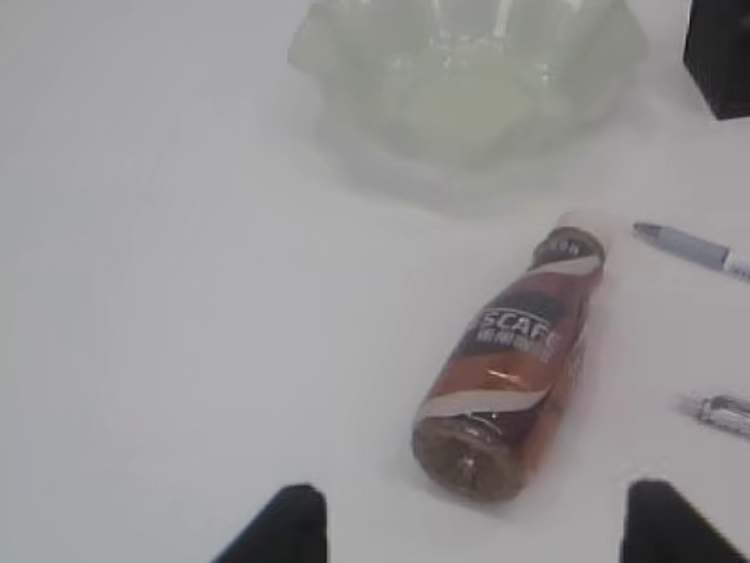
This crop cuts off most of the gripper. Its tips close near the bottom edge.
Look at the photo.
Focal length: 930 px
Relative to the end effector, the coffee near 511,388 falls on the right.
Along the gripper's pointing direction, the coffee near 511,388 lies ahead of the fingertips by 10.1in.
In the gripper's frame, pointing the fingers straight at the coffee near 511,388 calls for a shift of 0.7in to the right and 4.0in down.
